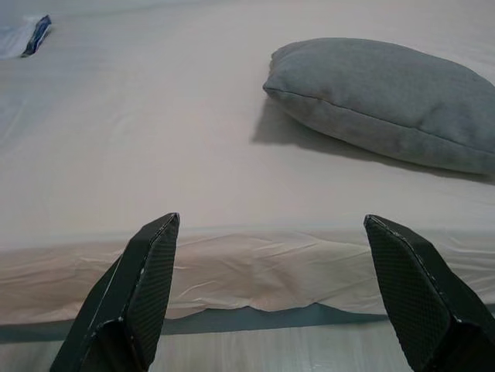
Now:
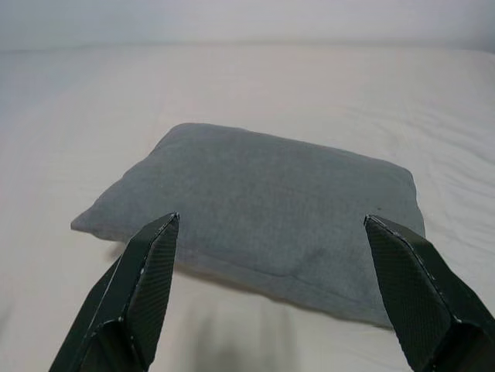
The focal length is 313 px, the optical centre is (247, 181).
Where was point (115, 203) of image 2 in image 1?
[292, 71]
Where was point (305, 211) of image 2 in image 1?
[423, 81]
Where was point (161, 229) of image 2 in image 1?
on the gripper
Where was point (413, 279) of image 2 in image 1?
on the gripper
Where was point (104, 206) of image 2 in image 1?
[285, 73]
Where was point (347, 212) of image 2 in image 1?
[452, 83]
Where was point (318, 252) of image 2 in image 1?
[438, 104]
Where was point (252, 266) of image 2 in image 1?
[391, 116]
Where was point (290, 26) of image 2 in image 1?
out of view
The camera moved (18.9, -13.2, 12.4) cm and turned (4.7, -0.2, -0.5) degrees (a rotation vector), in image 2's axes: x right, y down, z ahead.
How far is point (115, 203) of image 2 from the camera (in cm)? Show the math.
Same point in image 1: (292, 71)
Lens distortion: small
With the camera's turn undone = (292, 71) rotated by (-4.7, 0.2, 0.5) degrees = (293, 99)
Shift in x = 293 − 115 = 178 px
Pixels from centre = 293 − 247 = 46 px
Depth = (focal length × move right − pixels from centre × move ahead) / shift = (313 × 18.9 − 46 × 12.4) / 178 = (5915.7 − 570.4) / 178 = 5345.3 / 178 = 30.0 cm
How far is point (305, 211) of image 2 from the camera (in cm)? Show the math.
Same point in image 1: (423, 81)
Lens distortion: small
With the camera's turn undone = (423, 81) rotated by (-4.7, 0.2, 0.5) degrees = (421, 110)
Shift in x = 421 − 305 = 116 px
Pixels from centre = 421 − 247 = 174 px
Depth = (focal length × move right − pixels from centre × move ahead) / shift = (313 × 18.9 − 174 × 12.4) / 116 = (5915.7 − 2157.6) / 116 = 3758.1 / 116 = 32.4 cm
